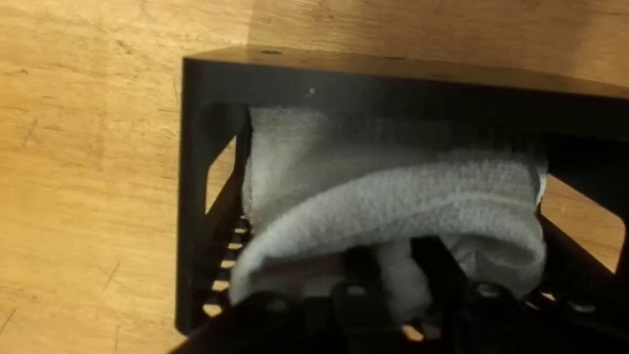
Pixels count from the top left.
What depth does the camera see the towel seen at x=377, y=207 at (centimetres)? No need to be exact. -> It's 15 centimetres away.
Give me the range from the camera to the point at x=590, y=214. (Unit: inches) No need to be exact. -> Roughly 11 inches from the viewpoint.
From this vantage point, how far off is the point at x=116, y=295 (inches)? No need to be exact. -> It's about 12 inches away.
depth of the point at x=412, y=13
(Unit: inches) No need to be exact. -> 10 inches or so.
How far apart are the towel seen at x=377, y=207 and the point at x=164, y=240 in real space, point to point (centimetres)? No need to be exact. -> About 17 centimetres, straight-line.
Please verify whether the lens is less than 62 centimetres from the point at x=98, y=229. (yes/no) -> yes
